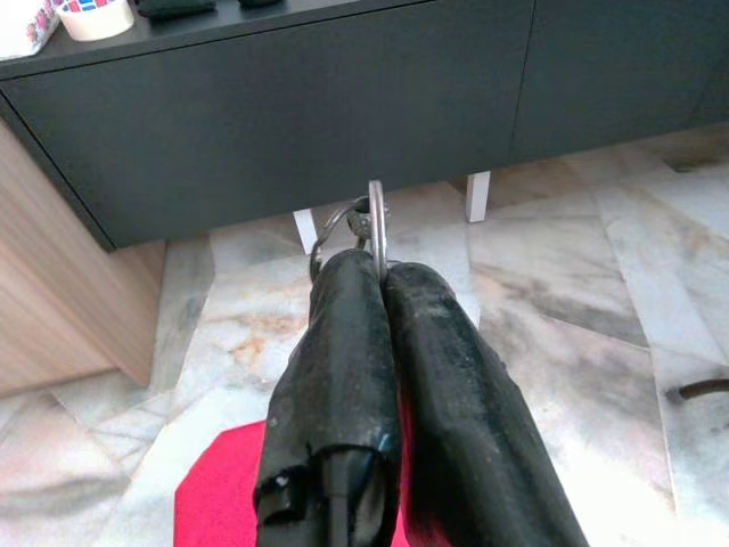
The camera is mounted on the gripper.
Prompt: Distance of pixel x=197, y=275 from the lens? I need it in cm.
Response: 110.0

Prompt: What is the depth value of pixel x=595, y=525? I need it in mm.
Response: 681

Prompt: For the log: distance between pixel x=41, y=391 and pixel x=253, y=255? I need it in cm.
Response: 51.6

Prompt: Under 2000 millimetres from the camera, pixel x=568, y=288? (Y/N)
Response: Y

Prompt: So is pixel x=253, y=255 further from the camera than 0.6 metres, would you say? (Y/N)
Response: Y

